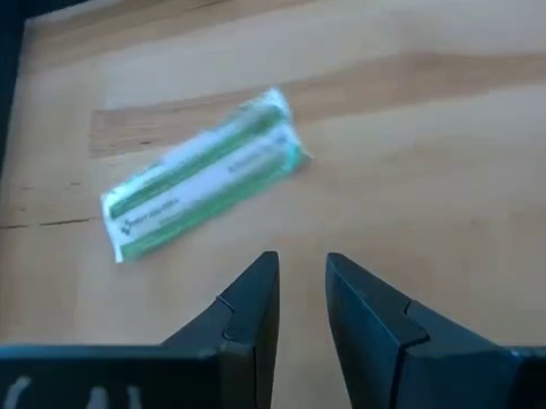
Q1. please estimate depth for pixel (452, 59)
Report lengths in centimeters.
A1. 13.9 centimeters

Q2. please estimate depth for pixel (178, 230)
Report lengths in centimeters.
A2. 14.9 centimeters

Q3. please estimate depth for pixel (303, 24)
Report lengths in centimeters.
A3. 16.0 centimeters

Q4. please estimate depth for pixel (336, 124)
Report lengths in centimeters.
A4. 14.4 centimeters

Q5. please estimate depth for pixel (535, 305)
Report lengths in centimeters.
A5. 11.2 centimeters

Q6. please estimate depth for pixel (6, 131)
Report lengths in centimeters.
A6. 18.8 centimeters

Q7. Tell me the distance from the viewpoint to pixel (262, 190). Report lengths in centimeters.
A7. 14.5 centimeters

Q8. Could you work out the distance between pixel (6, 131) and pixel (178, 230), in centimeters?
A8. 11.6 centimeters

